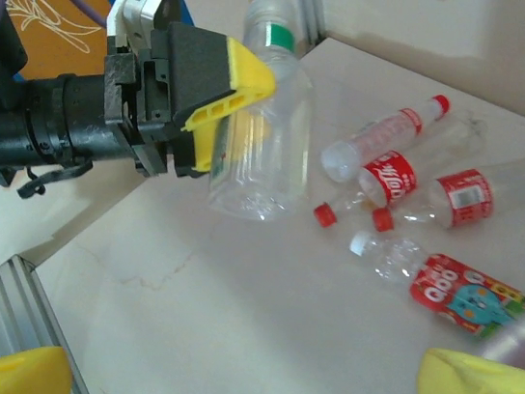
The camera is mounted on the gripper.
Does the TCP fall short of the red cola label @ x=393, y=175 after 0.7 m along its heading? nope
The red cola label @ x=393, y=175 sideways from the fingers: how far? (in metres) right 0.189 m
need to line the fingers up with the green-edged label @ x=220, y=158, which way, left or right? left
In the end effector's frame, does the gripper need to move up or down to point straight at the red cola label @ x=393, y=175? down
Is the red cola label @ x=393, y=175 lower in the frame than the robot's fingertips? nope
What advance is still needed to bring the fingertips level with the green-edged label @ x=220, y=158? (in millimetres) 164 mm
